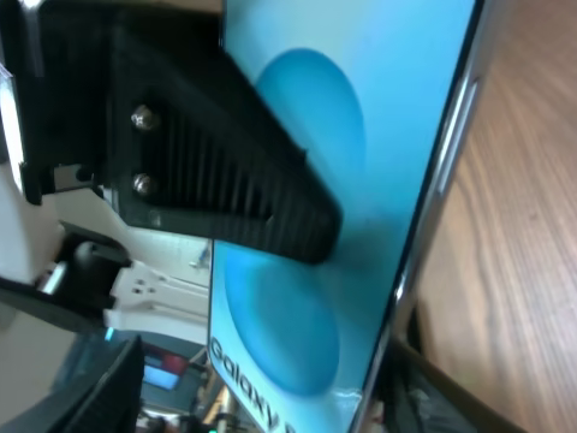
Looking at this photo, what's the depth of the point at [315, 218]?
Approx. 3.1 in

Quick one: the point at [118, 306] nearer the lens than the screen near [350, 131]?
No

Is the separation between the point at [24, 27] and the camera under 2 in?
No

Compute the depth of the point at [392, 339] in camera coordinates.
Approx. 3.2 in

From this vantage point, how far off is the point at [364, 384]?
Approx. 3.4 in

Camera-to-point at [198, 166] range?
Approx. 3.6 in

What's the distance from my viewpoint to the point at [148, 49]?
Approx. 3.5 in

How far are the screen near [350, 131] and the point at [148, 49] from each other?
Approx. 2.0 in

